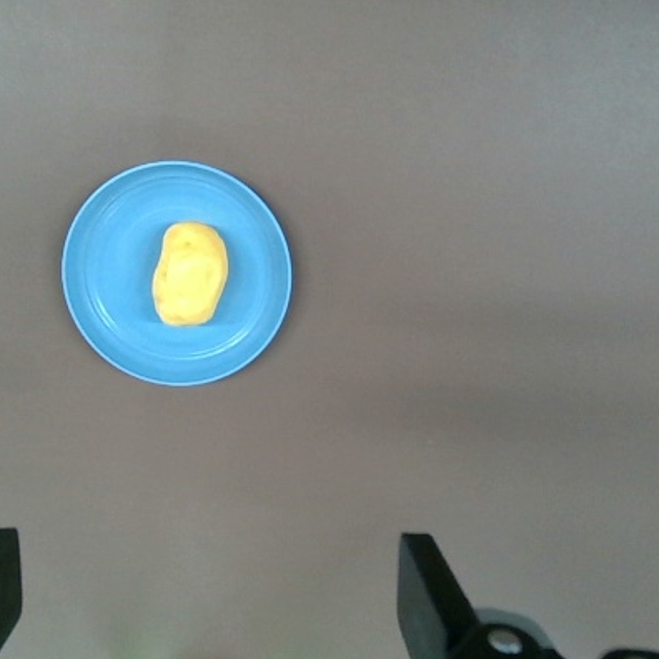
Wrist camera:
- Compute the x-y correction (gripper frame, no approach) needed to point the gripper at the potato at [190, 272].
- Left by 42 mm and up by 50 mm.
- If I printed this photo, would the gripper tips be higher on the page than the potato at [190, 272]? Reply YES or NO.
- NO.
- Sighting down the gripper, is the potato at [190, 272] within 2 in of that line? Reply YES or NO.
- NO.
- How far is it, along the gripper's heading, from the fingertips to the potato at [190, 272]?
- Around 377 mm.
